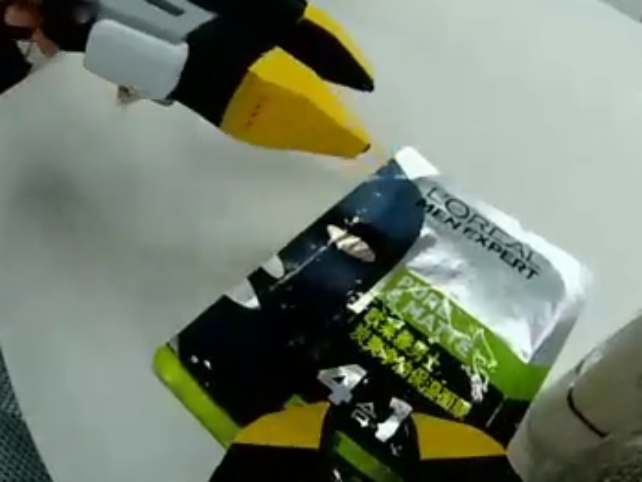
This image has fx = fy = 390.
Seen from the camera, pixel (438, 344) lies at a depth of 135 mm.
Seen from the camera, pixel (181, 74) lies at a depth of 99 mm.
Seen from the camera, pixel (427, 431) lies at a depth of 92 mm.
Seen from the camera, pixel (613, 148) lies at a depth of 228 mm.
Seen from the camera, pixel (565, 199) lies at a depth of 190 mm.
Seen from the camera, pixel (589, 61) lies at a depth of 336 mm.
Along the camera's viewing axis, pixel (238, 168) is 199 mm out.
